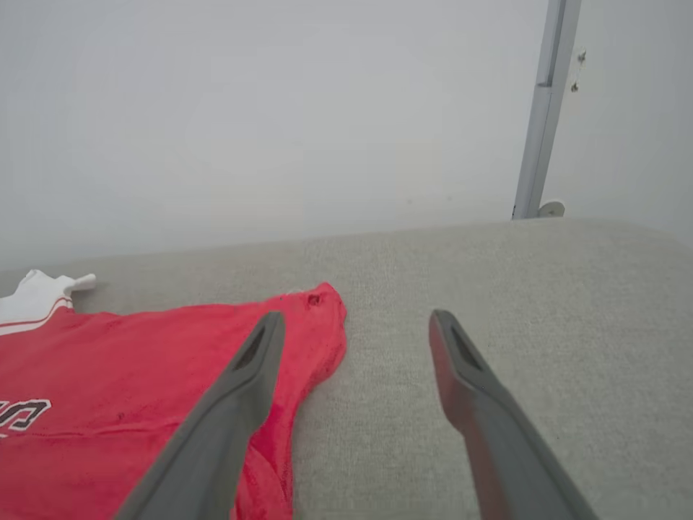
How far apart, point to point, are the white vertical post @ column 544, row 108 and the pale wall @ column 212, row 108 (centimetres)? Digits only.
48
How far apart, point to point, are point column 215, row 68 and point column 481, row 58 (centimetres)? Digits only.
35
How far apart, point to point, are point column 393, row 63 and point column 133, row 258 (centimetres)? Digits only.
41
